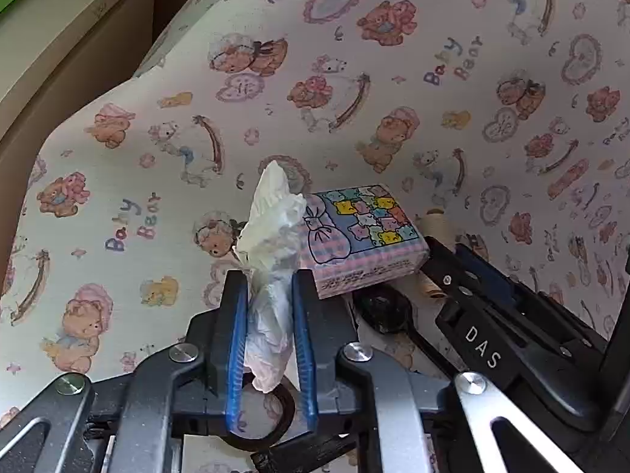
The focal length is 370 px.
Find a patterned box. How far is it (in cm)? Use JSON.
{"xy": [360, 241], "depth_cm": 17.5}
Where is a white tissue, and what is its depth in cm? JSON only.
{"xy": [266, 249], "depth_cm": 12.1}
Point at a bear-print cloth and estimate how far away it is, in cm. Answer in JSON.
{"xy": [468, 19], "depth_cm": 16.2}
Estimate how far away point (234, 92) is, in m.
0.20
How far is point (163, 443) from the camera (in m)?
0.05
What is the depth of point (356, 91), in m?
0.21
